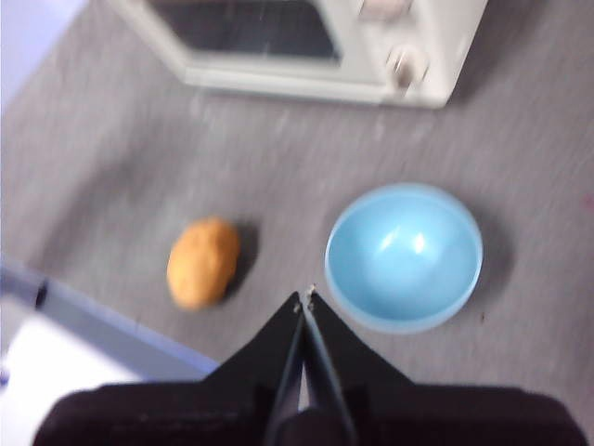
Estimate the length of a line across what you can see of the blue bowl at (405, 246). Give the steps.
Actual size ≈ 12.3 cm
Edge pixels: (325, 258), (482, 258)
Size in the image = 482 - 325 = 157 px
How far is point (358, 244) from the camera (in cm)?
37.7
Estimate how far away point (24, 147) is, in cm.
70.0
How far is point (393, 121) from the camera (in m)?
0.45
